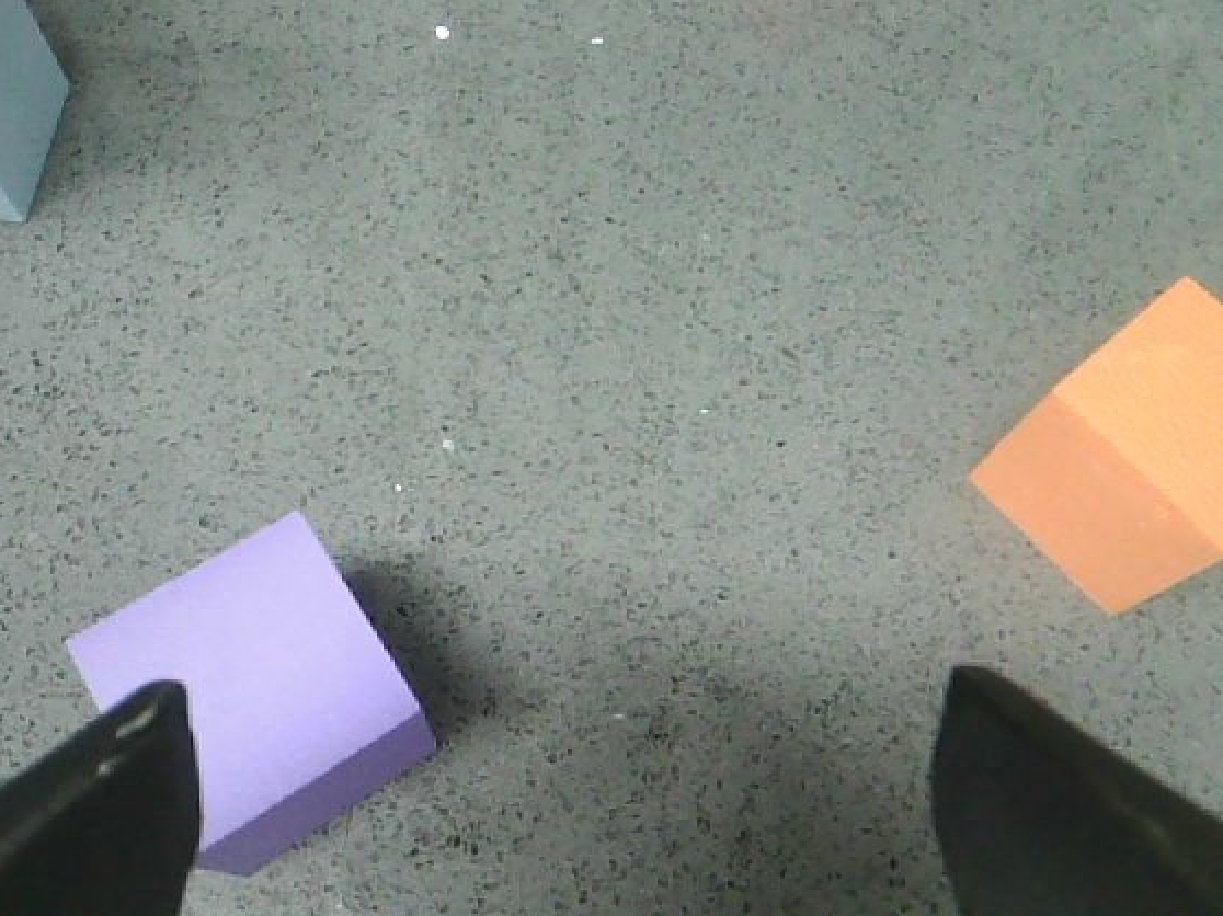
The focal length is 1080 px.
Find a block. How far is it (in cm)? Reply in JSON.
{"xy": [303, 711], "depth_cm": 24.9}
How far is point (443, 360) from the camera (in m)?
0.353
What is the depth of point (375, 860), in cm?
29.2
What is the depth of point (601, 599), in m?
0.324
